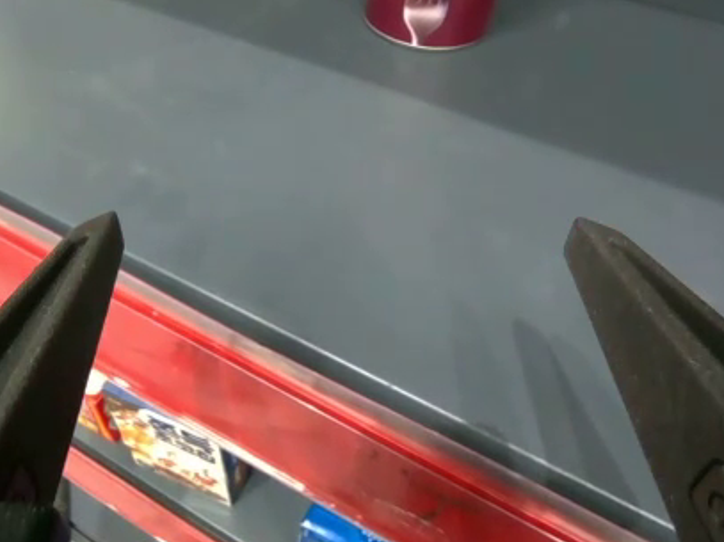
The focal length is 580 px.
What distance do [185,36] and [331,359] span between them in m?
0.199

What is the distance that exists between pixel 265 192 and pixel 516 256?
0.096 m

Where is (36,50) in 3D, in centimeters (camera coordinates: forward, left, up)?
(26.9, 16.1, 10.9)

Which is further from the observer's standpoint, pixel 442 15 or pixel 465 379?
pixel 442 15

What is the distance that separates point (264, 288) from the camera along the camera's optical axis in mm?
194

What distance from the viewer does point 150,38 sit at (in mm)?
284

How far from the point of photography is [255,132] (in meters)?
0.244

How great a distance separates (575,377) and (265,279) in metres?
0.102

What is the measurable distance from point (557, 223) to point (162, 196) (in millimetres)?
150

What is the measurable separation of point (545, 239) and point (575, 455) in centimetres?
8.2

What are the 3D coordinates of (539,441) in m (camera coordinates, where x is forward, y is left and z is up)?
(0.171, -0.049, -0.048)

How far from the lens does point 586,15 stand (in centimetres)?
33.1

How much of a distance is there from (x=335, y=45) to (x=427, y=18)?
0.155 feet

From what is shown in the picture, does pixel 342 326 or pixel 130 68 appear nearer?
pixel 342 326

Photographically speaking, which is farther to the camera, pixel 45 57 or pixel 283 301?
pixel 45 57

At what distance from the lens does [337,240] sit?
21.0 cm

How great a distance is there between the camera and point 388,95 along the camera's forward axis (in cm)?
26.9

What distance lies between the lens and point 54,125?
9.27 inches

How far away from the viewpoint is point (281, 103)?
25.8cm

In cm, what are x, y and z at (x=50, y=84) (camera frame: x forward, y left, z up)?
(25.3, 14.4, 8.6)

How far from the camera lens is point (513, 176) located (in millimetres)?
241
